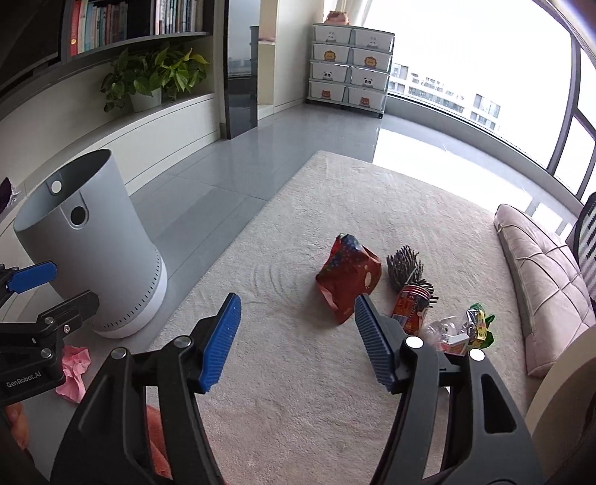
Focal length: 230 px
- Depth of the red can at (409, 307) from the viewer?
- approximately 33.5 cm
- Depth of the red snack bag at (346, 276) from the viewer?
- approximately 40.4 cm
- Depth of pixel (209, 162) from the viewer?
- approximately 82.6 cm
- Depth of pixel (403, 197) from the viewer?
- approximately 70.2 cm
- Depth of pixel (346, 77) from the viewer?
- approximately 146.2 cm
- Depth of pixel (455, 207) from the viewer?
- approximately 68.9 cm
